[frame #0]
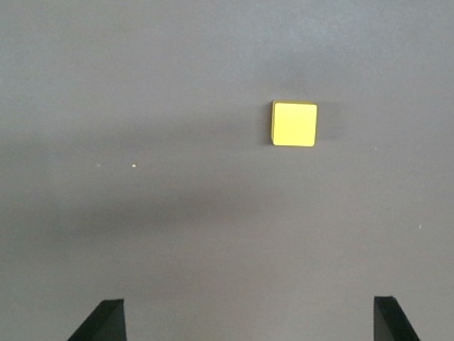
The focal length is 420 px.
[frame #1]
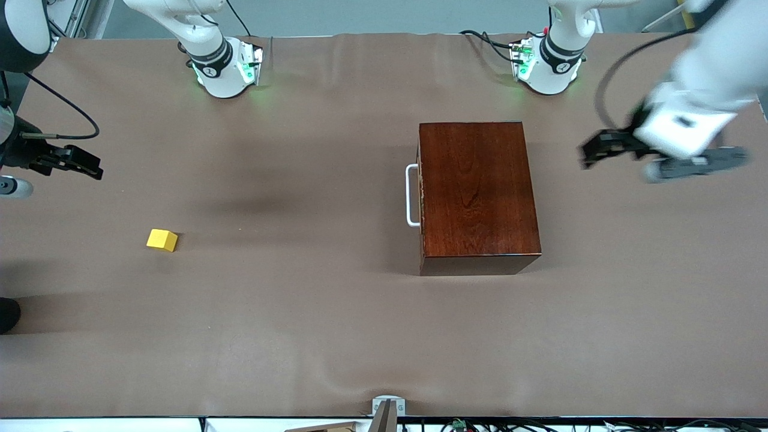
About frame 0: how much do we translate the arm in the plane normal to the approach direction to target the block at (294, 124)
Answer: 0.033 m right, 0.053 m up
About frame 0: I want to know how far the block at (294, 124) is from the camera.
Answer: approximately 0.500 m
